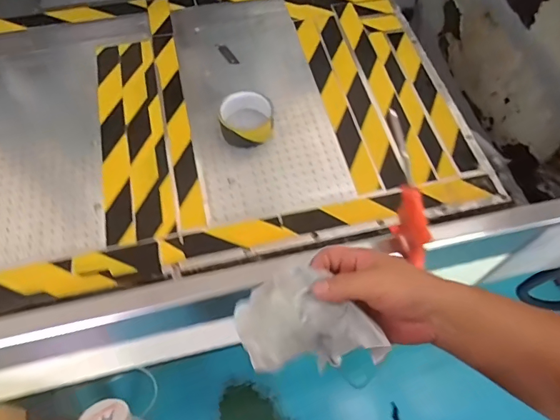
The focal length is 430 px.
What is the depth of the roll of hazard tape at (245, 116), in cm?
67.8
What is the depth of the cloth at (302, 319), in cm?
40.6
